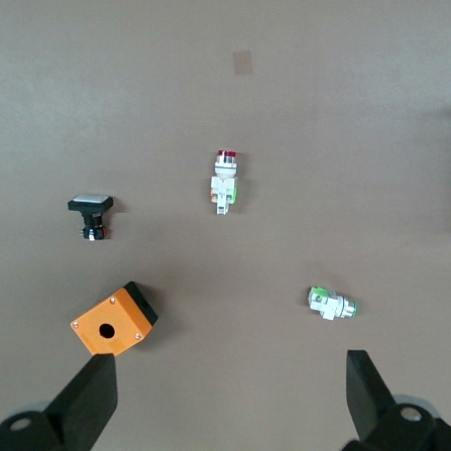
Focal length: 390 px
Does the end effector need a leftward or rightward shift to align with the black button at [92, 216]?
left

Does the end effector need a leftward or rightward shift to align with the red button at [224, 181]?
left

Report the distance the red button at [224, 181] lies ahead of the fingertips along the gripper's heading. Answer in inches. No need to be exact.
14 inches

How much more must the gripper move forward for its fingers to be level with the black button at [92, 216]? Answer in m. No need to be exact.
0.37 metres

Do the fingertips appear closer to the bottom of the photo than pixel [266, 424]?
no

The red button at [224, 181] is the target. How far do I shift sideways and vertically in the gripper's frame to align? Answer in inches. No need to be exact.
left by 1 inch; up by 3 inches

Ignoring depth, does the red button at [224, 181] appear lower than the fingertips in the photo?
no

